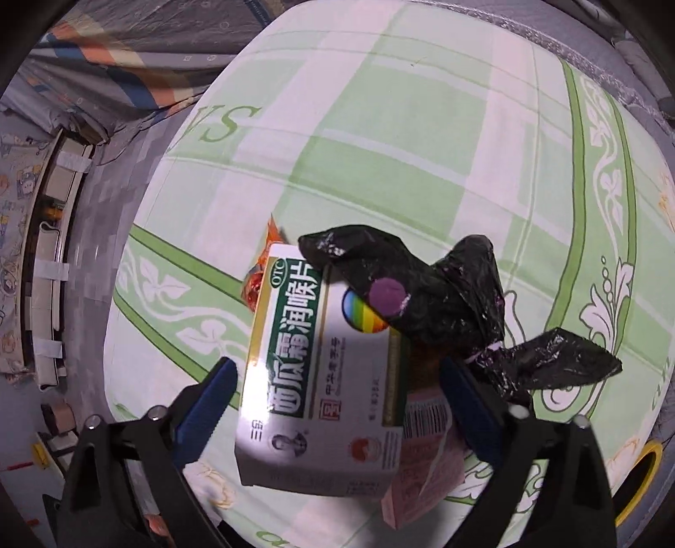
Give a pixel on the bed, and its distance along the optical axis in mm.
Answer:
[422,127], 166 mm

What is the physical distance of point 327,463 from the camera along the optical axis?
0.083m

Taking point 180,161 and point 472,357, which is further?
point 180,161

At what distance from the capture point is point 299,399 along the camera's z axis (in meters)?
0.092

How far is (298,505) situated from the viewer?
0.522 ft

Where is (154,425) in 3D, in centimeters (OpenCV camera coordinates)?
(-5.5, 4.1, 5.5)

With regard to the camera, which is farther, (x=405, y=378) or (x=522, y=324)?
(x=522, y=324)

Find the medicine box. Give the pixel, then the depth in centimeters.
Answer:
(325,380), 9.5 centimeters

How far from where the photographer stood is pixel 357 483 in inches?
3.22

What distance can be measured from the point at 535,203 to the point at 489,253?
0.083 meters

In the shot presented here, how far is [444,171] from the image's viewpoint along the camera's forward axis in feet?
0.532

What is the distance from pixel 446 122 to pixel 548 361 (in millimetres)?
189

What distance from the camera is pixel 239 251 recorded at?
0.186 m

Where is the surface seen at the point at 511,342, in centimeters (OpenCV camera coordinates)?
(12.0, 3.9, 14.7)

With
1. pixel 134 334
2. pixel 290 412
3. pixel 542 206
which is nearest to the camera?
pixel 290 412

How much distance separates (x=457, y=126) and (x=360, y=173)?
9.2 centimetres

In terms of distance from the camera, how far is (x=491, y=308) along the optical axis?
4.60 inches

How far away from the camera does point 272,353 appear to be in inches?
3.82

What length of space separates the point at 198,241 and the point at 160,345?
0.339 feet
